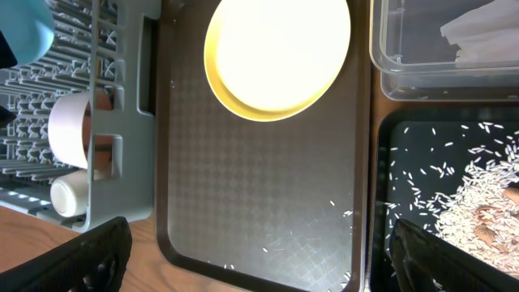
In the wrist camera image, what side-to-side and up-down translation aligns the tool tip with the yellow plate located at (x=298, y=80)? 4.7 cm to the right, then 1.1 cm up
